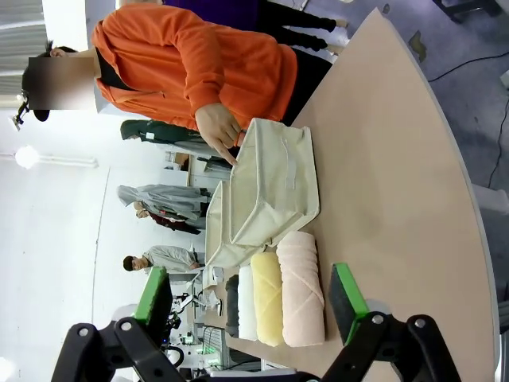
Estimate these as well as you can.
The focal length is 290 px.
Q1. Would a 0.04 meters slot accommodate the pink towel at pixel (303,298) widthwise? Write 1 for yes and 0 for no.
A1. 0

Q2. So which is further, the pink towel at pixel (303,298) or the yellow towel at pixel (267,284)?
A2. My answer is the yellow towel.

